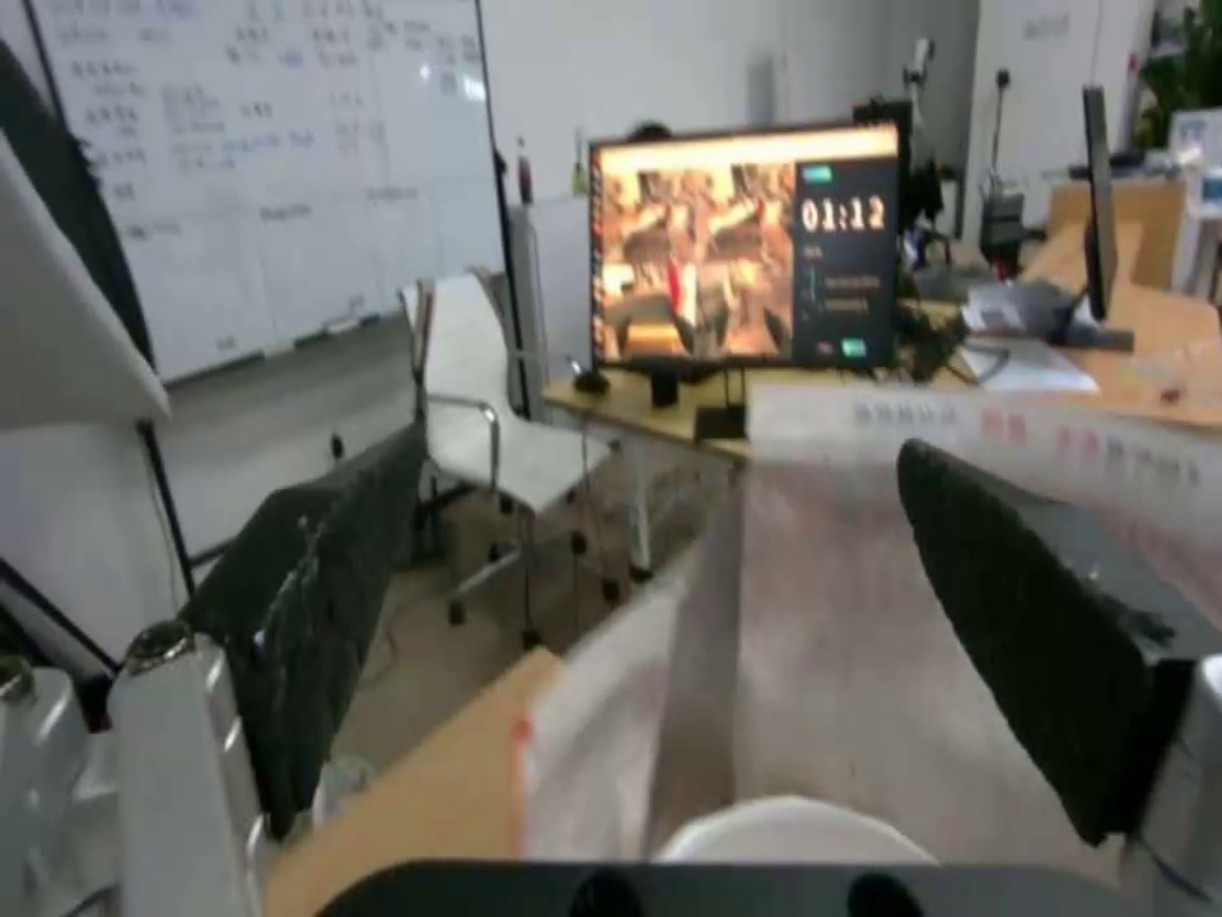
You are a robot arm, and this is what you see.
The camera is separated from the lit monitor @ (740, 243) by 130 centimetres.
